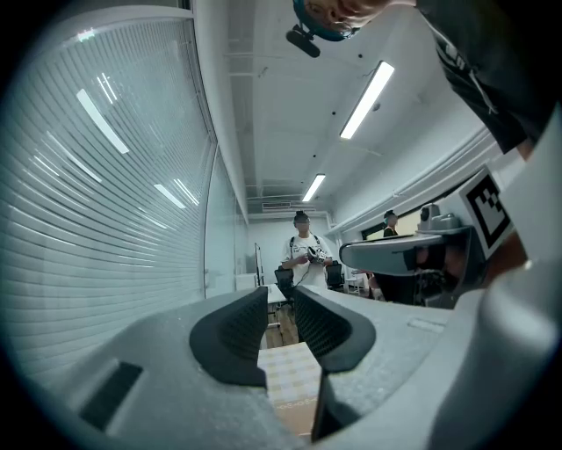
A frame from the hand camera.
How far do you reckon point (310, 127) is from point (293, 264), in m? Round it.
2.30 metres
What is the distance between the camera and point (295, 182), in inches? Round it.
145 inches
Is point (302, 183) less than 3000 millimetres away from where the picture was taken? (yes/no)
no
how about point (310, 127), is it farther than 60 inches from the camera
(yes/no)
yes
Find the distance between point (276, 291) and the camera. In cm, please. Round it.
173 centimetres
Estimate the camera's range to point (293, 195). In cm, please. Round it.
417 centimetres
